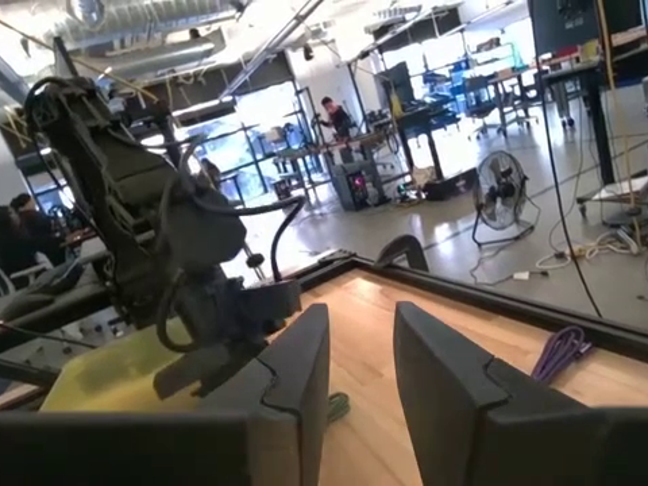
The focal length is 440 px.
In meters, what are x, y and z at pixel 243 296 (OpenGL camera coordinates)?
(-0.075, -0.050, -0.409)

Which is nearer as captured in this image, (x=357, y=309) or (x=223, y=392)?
(x=223, y=392)

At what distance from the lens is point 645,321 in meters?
1.747

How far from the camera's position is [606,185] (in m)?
2.925

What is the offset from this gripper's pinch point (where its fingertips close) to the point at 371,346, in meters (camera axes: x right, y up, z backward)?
(0.048, -0.107, -0.425)

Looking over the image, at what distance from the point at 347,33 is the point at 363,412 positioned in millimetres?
5503

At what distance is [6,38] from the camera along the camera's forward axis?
3502 millimetres

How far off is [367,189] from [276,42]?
2.015 meters

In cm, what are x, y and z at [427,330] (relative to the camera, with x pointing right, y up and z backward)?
(2.1, -1.7, -8.8)

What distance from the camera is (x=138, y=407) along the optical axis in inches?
19.16

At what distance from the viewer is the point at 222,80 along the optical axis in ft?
17.432

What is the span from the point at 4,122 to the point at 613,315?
228.40 inches

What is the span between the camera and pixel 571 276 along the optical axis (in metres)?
2.267

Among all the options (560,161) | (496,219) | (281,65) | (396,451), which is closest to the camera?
(396,451)

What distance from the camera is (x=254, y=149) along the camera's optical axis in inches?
206.01

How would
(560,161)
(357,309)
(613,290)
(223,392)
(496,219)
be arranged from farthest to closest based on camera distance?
(560,161) → (496,219) → (613,290) → (357,309) → (223,392)

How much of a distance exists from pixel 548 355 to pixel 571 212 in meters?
3.109

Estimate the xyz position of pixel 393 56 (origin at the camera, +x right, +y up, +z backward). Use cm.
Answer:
(81.6, 219.9, -516.4)

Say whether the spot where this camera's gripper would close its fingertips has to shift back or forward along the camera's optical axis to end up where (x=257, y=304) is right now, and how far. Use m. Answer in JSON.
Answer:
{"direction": "forward", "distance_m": 0.296}

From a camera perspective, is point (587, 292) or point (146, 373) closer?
point (146, 373)

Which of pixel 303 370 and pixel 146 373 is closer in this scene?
pixel 303 370

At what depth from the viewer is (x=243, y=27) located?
515.4 cm

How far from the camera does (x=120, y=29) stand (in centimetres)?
400.9

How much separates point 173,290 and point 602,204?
324.3 cm

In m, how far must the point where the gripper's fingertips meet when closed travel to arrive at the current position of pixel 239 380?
0.049

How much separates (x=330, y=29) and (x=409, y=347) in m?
5.750

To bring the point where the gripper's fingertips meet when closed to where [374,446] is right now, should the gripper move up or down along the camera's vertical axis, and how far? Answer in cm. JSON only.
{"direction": "down", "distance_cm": 15.4}
